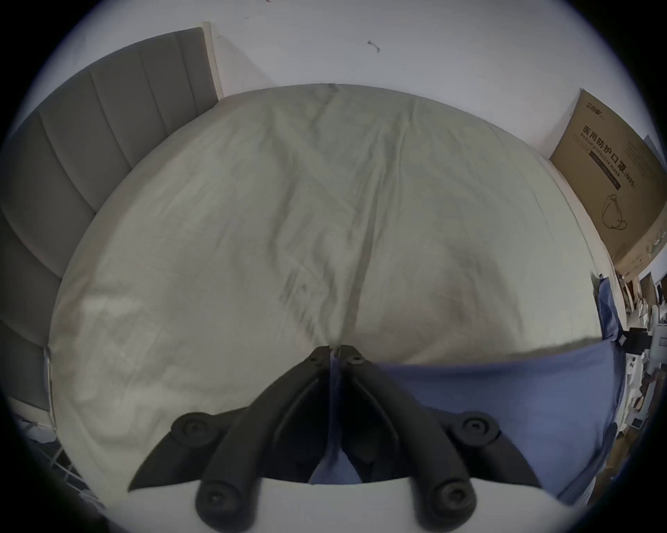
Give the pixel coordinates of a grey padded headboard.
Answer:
(90,145)

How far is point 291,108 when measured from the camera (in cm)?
31.1

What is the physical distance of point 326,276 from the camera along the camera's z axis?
0.134 meters

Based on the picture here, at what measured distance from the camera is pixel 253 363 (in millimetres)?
105

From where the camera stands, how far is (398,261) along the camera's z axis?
0.141 metres

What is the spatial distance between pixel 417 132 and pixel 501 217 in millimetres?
197

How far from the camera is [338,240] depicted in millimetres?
148

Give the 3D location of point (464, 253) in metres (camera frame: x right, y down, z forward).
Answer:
(0.113, -0.012, 0.147)

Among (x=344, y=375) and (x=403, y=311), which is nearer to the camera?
(x=344, y=375)

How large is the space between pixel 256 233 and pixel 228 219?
0.037 m

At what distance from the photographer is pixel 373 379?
0.072 meters

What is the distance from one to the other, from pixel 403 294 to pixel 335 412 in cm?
8.6

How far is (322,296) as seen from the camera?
0.127 meters

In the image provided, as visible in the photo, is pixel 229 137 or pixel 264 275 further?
pixel 229 137

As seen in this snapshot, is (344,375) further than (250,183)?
No

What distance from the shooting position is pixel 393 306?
0.125 m

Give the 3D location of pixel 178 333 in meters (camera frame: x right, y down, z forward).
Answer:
(-0.114, 0.048, 0.110)

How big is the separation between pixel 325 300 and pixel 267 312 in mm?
39
